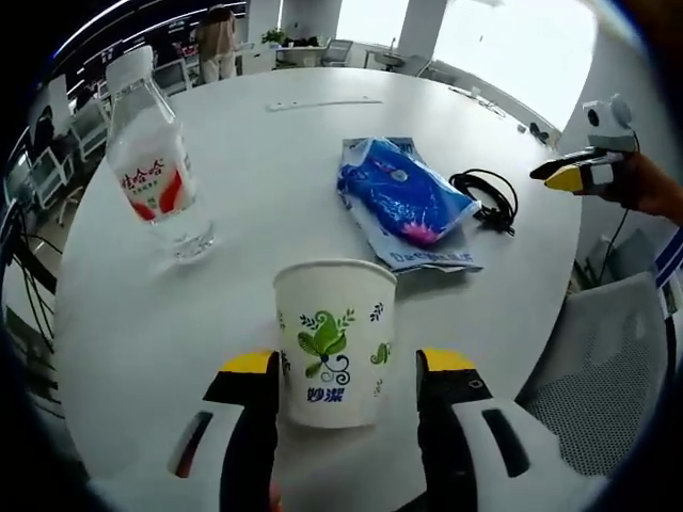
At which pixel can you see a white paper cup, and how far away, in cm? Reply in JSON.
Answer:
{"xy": [333, 344], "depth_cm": 8.9}

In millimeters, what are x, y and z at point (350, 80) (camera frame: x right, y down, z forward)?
(8, -613, 621)

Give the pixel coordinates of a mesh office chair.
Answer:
(603,373)

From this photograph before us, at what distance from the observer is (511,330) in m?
0.17

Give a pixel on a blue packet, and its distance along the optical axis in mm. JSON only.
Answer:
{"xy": [407, 203], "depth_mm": 210}

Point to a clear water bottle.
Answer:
(151, 160)

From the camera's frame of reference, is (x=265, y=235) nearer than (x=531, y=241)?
Yes

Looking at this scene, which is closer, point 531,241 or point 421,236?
point 421,236

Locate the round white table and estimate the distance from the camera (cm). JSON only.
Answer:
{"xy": [267, 139], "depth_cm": 29.3}

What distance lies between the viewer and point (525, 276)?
20.9 cm

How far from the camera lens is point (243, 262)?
0.17 metres

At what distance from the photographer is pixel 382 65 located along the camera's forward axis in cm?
224.7

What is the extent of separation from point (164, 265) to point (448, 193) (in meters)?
0.28

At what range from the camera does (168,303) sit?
13.8cm

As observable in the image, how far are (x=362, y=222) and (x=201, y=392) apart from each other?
0.19m

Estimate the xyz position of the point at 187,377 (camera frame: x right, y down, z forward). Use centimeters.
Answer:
(-11.4, 8.7, 11.2)

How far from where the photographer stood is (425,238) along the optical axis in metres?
0.19

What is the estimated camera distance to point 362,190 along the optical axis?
8.64 inches

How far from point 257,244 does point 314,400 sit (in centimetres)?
14.0

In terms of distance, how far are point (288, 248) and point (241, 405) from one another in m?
0.14

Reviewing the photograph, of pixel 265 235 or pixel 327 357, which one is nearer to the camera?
pixel 327 357

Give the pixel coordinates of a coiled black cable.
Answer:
(487, 198)

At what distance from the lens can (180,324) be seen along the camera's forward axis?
5.21 inches
